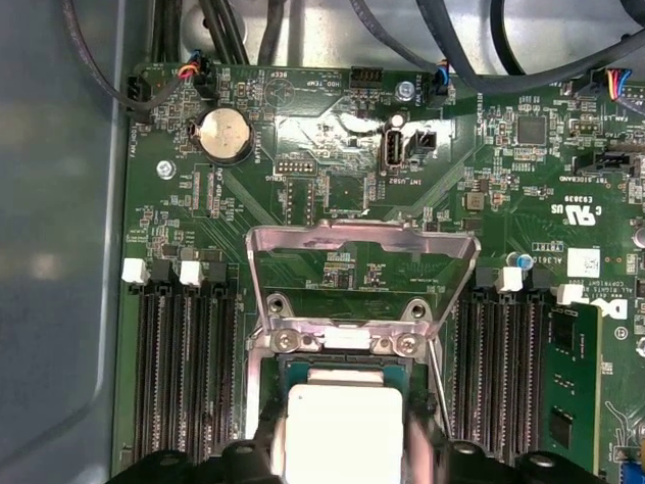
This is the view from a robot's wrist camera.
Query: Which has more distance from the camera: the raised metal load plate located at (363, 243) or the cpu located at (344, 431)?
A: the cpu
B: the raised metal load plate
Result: B
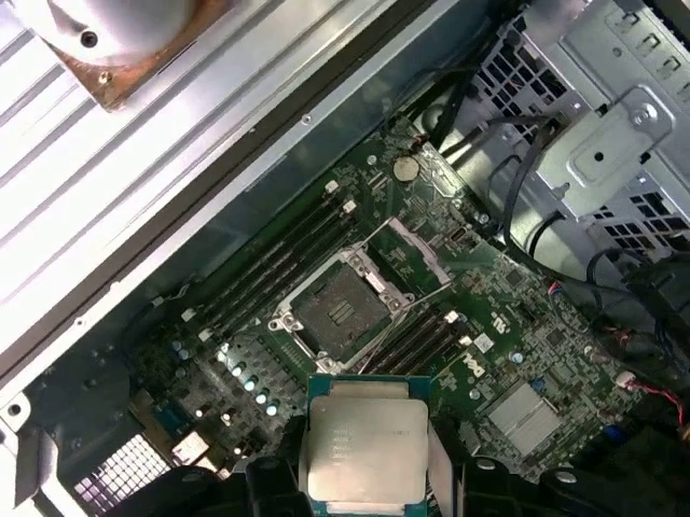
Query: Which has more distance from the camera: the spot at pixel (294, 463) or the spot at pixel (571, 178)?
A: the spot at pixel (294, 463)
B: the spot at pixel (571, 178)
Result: B
